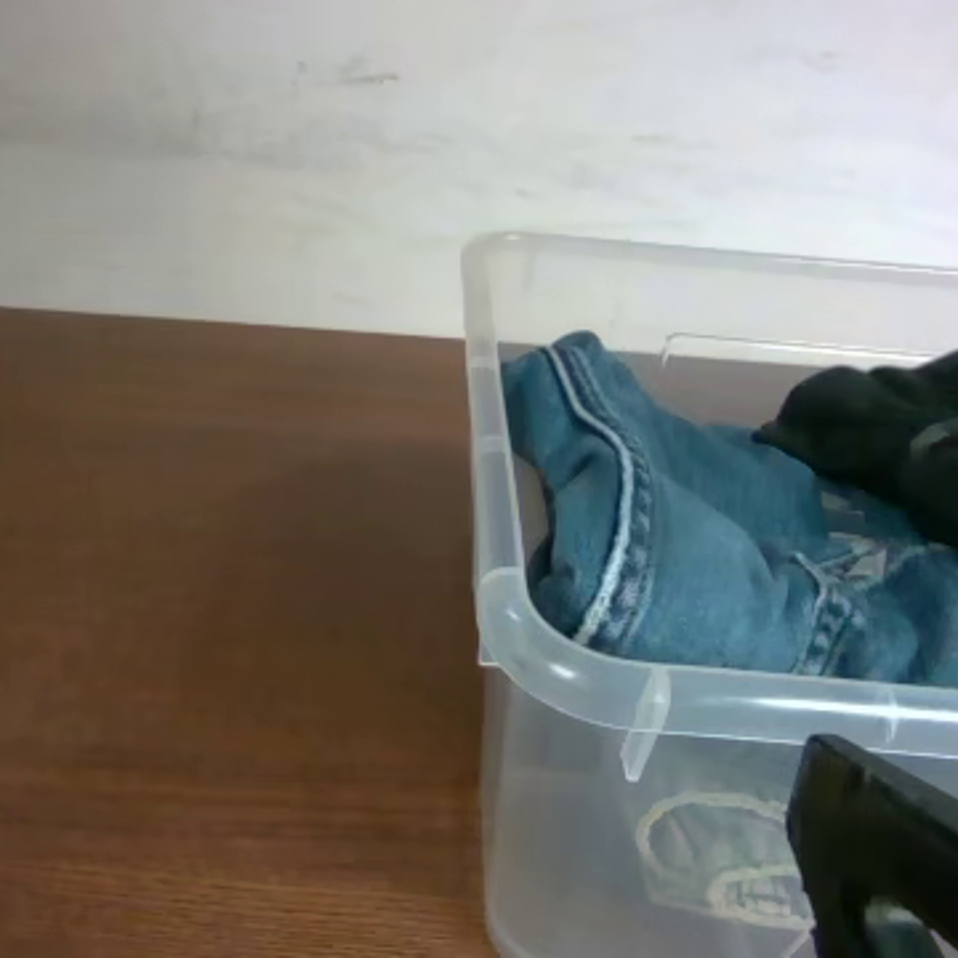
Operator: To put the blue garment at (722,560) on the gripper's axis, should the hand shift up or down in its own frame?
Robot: down
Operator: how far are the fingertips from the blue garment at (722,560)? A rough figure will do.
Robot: 0.15 meters
